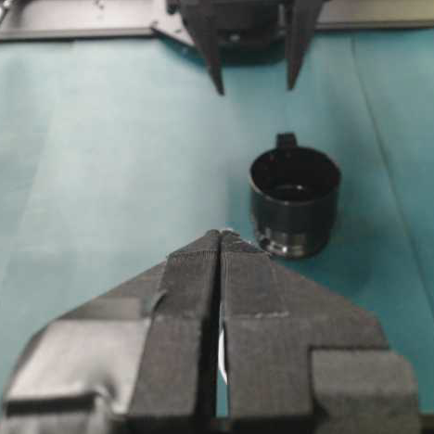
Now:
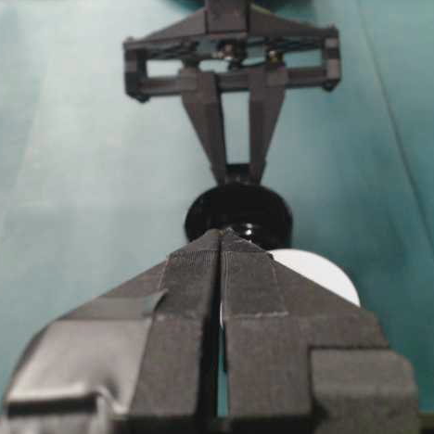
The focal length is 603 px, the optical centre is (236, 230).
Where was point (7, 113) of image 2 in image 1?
[13, 159]
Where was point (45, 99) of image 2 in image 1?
[51, 146]
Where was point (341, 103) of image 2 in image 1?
[339, 153]
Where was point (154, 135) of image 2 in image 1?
[156, 182]
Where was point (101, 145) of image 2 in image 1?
[104, 191]
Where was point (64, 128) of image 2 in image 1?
[68, 174]
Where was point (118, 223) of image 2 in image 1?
[119, 268]
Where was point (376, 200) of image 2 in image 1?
[373, 248]
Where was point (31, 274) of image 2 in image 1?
[31, 318]
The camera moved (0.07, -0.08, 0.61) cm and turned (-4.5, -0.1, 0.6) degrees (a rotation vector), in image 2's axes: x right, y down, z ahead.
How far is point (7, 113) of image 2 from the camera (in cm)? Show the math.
Match in image 1: (13, 159)
Lens distortion: small
With the camera's turn undone = (13, 159) rotated by (4.5, 0.1, -0.6) degrees = (10, 113)
Parallax in x = 10 - 7 = 3 px, too small to triangulate
Depth: about 58.2 cm
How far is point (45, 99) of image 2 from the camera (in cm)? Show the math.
Match in image 1: (51, 146)
Lens distortion: small
With the camera's turn undone = (51, 146) rotated by (4.5, 0.1, -0.6) degrees = (48, 99)
Parallax in x = 48 - 45 = 3 px, too small to triangulate
Depth: about 59.4 cm
